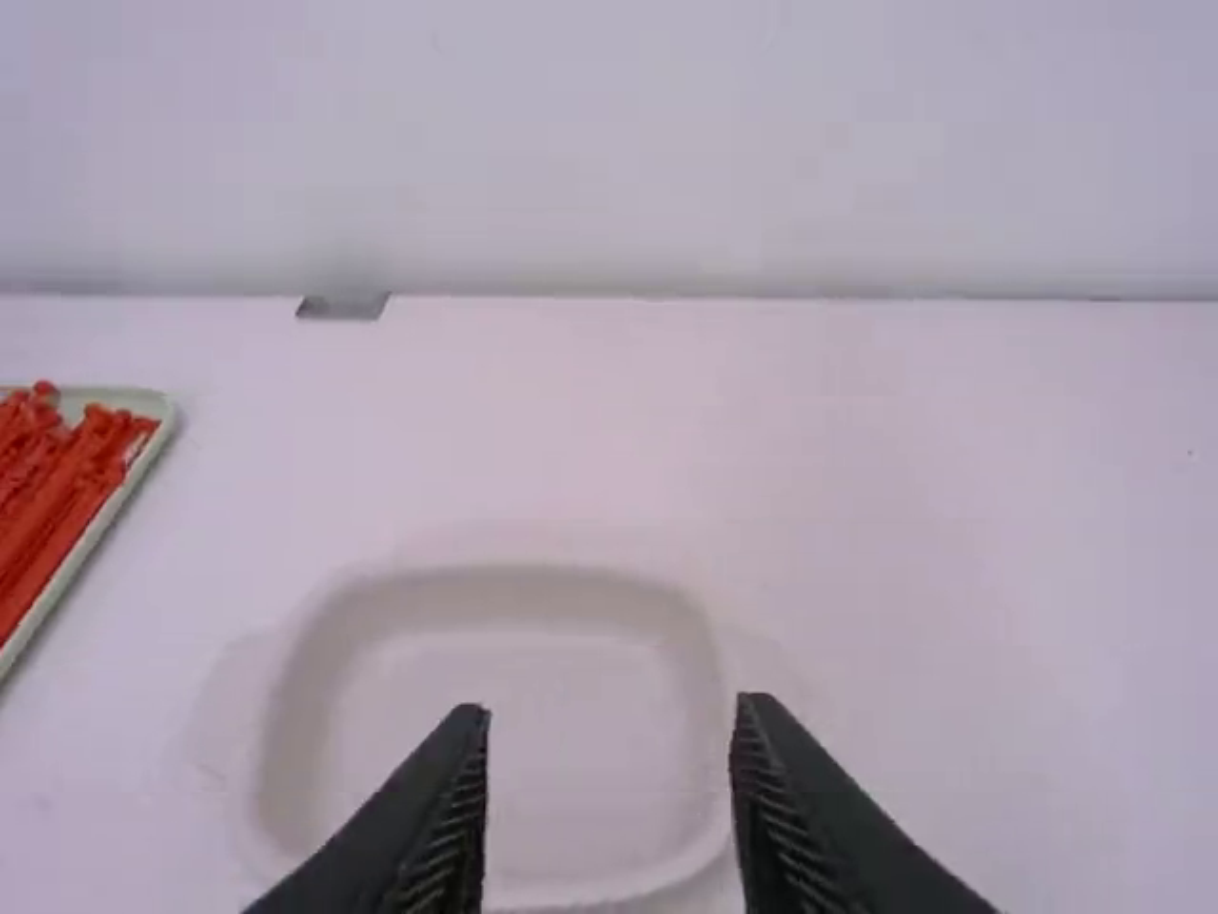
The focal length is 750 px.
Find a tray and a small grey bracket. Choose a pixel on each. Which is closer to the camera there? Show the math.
Tray: at (141, 400), depth ≈ 48.1 cm
Small grey bracket: at (366, 305), depth ≈ 56.6 cm
Depths: 48.1 < 56.6
Closer: tray
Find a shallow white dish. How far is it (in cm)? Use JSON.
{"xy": [594, 667], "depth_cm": 34.3}
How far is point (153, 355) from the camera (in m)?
0.523
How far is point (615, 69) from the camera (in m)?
0.471
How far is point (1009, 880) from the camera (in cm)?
28.1
